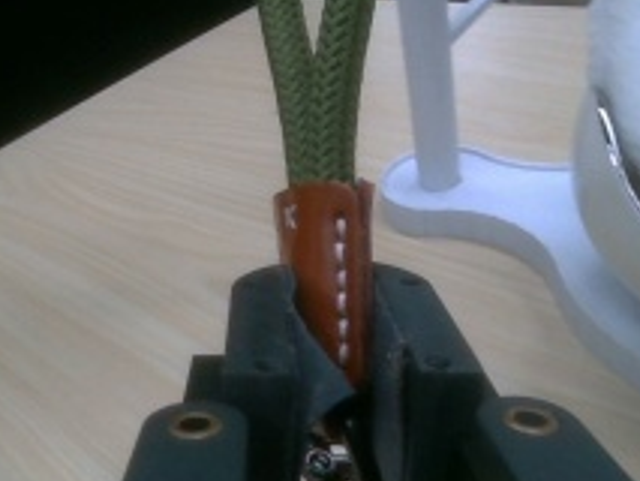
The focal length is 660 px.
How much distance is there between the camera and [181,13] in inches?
42.08

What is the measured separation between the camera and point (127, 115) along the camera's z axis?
1.642 ft

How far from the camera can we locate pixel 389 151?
384 millimetres

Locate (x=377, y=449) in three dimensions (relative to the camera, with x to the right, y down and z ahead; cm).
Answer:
(0.8, 2.8, 8.7)

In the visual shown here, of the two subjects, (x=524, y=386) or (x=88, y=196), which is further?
(x=88, y=196)

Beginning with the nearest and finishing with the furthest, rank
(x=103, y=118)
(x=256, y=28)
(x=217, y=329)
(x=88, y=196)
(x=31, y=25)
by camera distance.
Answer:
(x=217, y=329) → (x=88, y=196) → (x=103, y=118) → (x=256, y=28) → (x=31, y=25)

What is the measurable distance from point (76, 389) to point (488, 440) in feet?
0.790

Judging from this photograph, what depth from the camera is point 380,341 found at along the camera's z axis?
8.9cm

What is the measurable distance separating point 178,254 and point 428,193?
5.11 inches

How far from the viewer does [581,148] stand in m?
0.210

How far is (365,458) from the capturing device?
89 millimetres

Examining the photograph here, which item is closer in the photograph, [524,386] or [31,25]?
[524,386]

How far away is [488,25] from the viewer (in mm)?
501

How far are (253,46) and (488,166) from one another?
0.306 m

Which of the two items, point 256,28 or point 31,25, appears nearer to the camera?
point 256,28

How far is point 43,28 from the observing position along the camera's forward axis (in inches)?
32.37

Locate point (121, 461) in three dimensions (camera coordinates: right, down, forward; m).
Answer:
(-0.075, 0.083, 0.236)

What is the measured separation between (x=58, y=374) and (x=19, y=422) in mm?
27

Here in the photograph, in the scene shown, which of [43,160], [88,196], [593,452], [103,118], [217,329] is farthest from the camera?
[103,118]

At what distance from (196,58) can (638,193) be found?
45.5cm

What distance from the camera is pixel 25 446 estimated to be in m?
0.250

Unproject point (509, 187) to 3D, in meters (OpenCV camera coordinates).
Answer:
(0.085, -0.024, 0.308)

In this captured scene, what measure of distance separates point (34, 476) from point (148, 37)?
0.878 m
